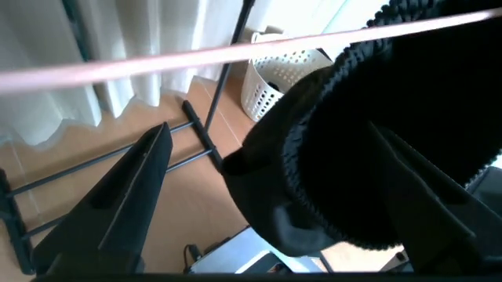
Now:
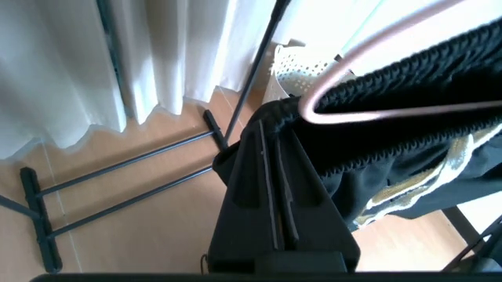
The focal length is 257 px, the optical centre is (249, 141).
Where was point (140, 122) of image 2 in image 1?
[116, 115]
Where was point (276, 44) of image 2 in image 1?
[252, 31]
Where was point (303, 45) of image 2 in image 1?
[281, 31]
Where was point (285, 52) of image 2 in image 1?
[262, 39]
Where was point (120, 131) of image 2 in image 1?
[95, 125]
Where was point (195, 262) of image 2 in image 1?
[180, 253]
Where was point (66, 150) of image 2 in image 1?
[37, 147]
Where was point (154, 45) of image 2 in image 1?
[125, 34]
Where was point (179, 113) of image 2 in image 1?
[156, 104]
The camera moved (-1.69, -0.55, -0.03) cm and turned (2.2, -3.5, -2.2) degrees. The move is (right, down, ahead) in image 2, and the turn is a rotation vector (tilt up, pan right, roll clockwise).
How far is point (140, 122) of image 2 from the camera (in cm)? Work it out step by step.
In image 1: (116, 115)
Lens distortion: small
With the camera's turn undone = (116, 115) rotated by (-2.2, 3.5, 2.2) degrees = (137, 121)
Parallax in x = 137 - 140 = -3 px, too small to triangulate
Depth ≈ 109.5 cm
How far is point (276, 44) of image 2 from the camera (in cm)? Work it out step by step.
In image 1: (252, 31)
Lens distortion: small
With the camera's turn undone = (252, 31) rotated by (-2.2, 3.5, 2.2) degrees = (272, 43)
Parallax in x = 272 - 276 = -4 px, too small to triangulate
Depth ≈ 107.7 cm
